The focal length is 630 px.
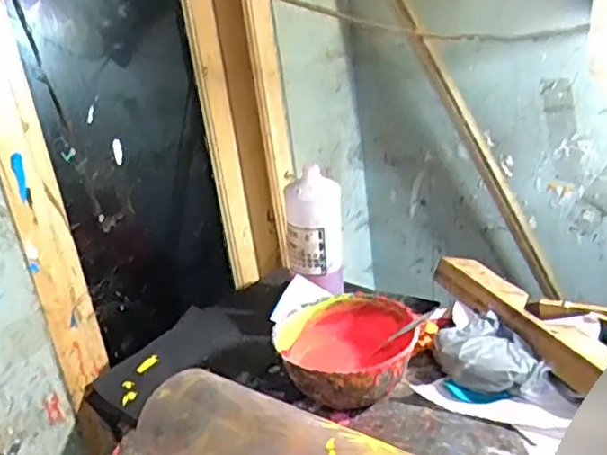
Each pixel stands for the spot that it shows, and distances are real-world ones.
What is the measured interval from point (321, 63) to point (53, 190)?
0.512 meters

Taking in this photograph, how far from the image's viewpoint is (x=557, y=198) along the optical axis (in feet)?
3.477

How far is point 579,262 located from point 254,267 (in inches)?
22.86

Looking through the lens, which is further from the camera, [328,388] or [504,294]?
[504,294]

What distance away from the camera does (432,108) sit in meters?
1.075

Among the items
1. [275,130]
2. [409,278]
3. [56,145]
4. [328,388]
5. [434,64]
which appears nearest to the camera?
[328,388]

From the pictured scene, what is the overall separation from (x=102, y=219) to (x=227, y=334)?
24.5cm

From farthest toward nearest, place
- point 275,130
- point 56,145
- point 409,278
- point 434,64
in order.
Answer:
point 409,278 → point 275,130 → point 434,64 → point 56,145

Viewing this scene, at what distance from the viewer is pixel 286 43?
105.6cm

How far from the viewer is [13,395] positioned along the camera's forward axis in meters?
0.764

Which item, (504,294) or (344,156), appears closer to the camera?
(504,294)

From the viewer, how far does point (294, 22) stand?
1044 millimetres

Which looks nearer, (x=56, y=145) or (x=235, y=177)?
(x=56, y=145)

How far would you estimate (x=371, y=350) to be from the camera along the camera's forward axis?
80.7cm

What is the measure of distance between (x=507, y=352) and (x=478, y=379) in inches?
2.10

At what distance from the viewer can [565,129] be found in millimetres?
976

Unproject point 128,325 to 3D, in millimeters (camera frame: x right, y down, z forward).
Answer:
(-266, 148, 970)

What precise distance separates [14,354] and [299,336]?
13.49 inches

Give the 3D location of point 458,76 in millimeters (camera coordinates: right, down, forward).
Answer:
(259, -252, 1057)

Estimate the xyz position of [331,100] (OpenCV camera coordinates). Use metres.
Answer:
(0.053, -0.241, 1.201)

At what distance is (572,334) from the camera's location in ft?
2.451

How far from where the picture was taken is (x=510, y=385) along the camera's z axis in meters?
0.723

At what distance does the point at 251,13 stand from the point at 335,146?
321mm
